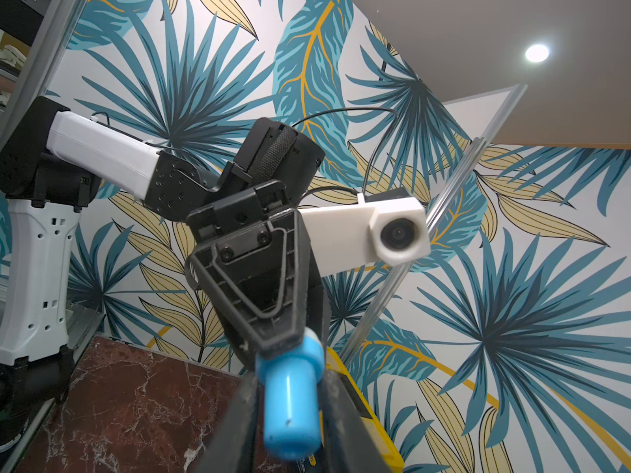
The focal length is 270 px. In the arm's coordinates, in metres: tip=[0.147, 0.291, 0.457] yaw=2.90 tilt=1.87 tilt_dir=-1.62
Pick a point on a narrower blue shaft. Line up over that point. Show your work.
Narrower blue shaft: pixel (288, 401)
Going straight down, the gripper lands at: (291, 383)
Error right in the picture ≈ -0.003 m
Error up in the picture ≈ -0.014 m
Picture right, in the arm's axes = (cos(yaw), sin(yaw)) = (cos(2.90), sin(2.90)) = (-0.971, 0.239)
Picture up, in the arm's axes = (-sin(yaw), cos(yaw)) = (-0.239, -0.971)
Move = error right × picture right + error up × picture up = -0.003 × (-0.971, 0.239) + (-0.014) × (-0.239, -0.971) = (0.006, 0.013) m
Goal = tip + move = (0.147, 0.291) + (0.006, 0.013) = (0.153, 0.304) m
Distance to move = √(0.006² + 0.013²) = 0.014 m
Lined up already (within 0.02 m)? 0.014 < 0.02, so yes
